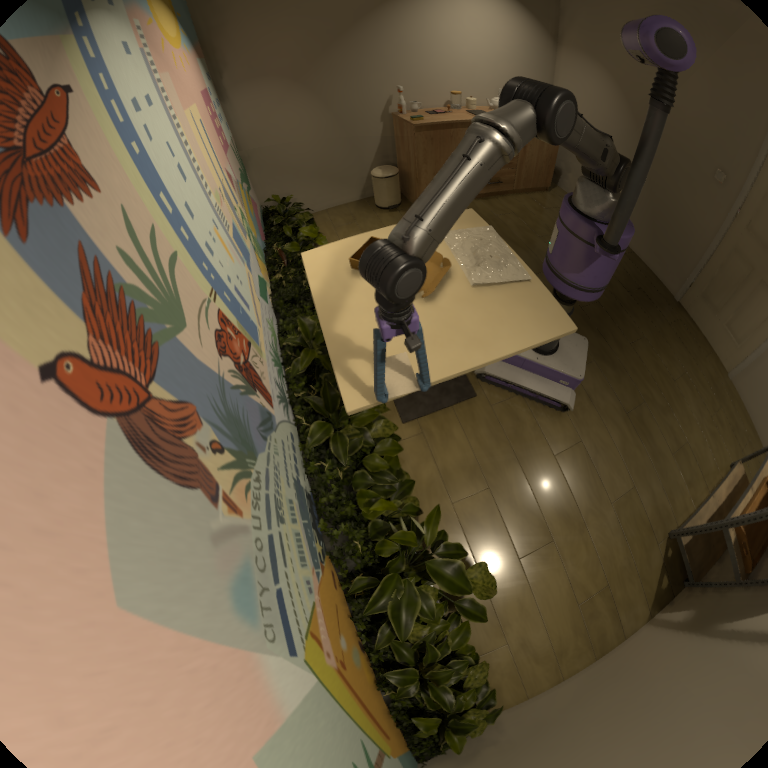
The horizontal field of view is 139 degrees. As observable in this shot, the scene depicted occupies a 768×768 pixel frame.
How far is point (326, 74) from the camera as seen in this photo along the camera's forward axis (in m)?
1.60

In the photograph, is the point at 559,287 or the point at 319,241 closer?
the point at 559,287

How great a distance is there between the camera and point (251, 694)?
0.32 metres

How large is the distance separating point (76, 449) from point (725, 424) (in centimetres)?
312.5

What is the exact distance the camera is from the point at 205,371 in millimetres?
714

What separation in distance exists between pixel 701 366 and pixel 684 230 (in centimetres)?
112.1

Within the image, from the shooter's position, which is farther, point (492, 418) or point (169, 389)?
point (492, 418)

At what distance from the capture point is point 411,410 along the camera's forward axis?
5.506 ft

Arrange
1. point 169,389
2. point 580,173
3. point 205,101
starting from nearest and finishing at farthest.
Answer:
point 169,389 < point 205,101 < point 580,173

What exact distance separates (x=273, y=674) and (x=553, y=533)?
139.8cm

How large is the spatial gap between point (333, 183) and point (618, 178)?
2576 mm

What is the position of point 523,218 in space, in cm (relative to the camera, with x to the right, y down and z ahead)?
(128.3, -152.2, 243.8)

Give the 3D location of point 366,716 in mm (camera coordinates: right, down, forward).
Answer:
(-57, 1074, 612)

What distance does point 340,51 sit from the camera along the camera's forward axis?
1.44 metres

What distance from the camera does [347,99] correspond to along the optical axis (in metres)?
1.85

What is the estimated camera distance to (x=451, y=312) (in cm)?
103.5

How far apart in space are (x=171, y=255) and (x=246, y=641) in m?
0.90

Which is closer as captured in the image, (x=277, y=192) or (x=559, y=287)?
(x=559, y=287)

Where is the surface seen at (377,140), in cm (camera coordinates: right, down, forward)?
(-5.9, -220.0, 226.7)

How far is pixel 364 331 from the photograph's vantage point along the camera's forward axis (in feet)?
3.38

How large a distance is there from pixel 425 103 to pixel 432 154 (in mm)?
631

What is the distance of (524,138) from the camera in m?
0.37

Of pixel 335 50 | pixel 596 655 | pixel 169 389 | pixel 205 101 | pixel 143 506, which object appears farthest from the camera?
pixel 335 50
